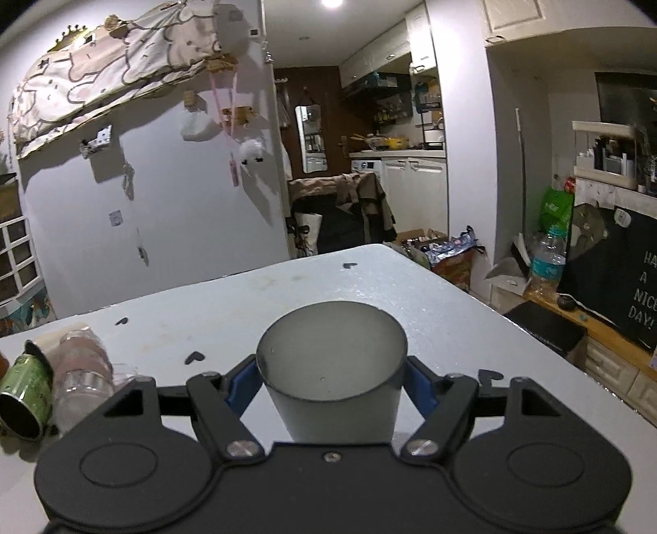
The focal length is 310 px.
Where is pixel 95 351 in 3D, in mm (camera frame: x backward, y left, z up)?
(-248, 257, -71)

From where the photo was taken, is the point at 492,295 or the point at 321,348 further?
the point at 492,295

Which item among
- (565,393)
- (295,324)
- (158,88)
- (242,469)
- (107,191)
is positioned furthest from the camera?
(107,191)

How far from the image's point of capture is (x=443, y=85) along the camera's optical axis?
1452mm

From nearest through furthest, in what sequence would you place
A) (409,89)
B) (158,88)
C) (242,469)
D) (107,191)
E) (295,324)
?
(242,469) → (295,324) → (158,88) → (107,191) → (409,89)

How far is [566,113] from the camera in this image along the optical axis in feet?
3.83

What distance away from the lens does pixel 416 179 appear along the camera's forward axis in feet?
6.80

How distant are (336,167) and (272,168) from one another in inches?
92.79

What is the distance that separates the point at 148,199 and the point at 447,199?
5.440 feet

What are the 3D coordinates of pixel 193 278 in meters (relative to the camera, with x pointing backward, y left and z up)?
(-1.129, 0.565, 0.027)

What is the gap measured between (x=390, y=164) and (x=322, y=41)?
130.2 centimetres

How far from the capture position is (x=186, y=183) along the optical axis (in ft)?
3.28

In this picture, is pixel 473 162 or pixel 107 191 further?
pixel 473 162

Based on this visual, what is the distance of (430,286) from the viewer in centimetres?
44.1

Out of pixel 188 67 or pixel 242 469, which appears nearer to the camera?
pixel 242 469

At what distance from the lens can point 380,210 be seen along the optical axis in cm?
134.8

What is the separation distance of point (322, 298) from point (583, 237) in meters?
1.27

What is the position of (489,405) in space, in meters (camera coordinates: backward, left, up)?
(-0.083, -0.049, -0.038)

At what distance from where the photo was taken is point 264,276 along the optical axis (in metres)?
0.55

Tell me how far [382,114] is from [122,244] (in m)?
2.96

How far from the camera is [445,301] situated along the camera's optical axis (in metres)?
0.39

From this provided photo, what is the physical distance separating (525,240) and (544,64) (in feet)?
3.37

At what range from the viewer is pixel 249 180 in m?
1.07
